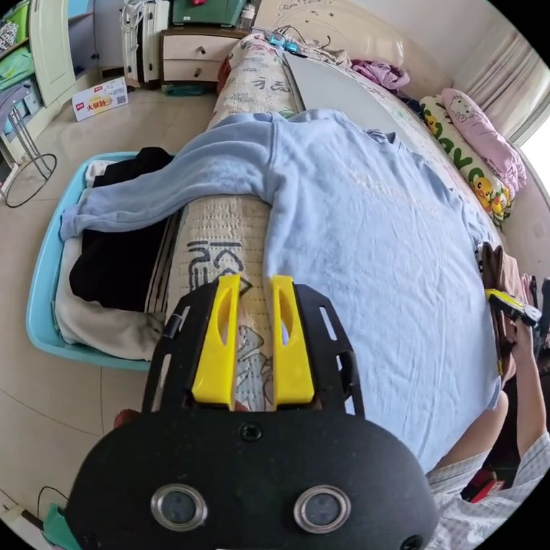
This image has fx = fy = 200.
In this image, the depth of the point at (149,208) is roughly 28.8 cm.
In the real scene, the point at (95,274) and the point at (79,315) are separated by 12.1 cm, point to point.
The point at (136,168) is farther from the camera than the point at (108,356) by 11.0 cm.
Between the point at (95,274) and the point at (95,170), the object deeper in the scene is the point at (95,170).
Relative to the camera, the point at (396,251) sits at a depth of 27.4 cm.
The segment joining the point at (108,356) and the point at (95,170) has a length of 52.5 cm.
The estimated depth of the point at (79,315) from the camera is 31.0 cm.
